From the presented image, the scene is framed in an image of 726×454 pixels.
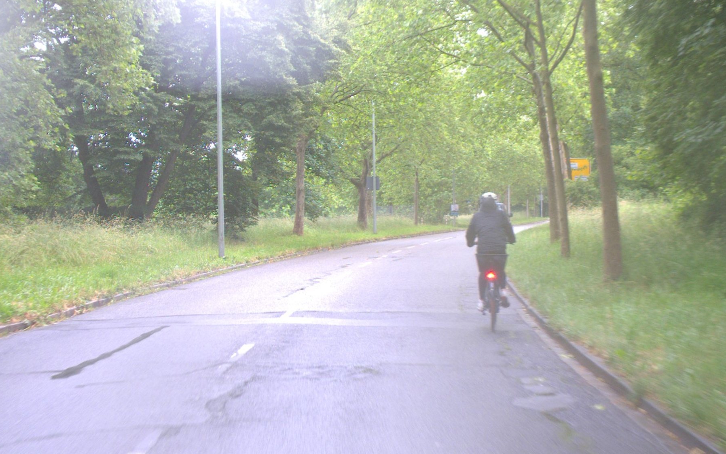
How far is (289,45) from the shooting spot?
1922 inches

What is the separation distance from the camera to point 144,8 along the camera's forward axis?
3392 cm

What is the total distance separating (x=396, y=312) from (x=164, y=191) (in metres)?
33.7

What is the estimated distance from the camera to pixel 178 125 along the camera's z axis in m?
49.2

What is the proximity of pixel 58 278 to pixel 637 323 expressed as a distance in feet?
46.8

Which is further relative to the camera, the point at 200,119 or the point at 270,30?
the point at 200,119

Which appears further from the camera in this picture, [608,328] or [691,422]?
[608,328]

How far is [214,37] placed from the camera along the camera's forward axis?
1902 inches

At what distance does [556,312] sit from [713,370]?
7.90 meters

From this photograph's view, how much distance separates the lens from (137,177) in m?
48.2

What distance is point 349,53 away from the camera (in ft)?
168

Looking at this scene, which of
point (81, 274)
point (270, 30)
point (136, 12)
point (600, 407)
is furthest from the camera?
point (270, 30)

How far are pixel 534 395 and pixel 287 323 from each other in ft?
25.1

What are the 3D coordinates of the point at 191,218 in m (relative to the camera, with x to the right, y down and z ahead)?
(-6.95, -0.35, 56.22)

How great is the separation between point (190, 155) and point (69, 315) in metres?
31.5

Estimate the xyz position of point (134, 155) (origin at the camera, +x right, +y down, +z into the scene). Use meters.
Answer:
(-7.91, -2.46, 48.00)

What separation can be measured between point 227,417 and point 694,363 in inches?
169

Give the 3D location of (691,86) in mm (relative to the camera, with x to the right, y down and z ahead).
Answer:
(7664, -3255, 32400)

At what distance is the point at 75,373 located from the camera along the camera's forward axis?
1371 cm

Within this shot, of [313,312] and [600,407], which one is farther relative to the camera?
[313,312]

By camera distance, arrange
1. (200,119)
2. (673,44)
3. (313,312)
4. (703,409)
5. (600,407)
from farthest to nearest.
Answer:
(200,119) → (673,44) → (313,312) → (600,407) → (703,409)

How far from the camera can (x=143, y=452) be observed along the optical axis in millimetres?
8903

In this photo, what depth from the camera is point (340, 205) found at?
77.8 m
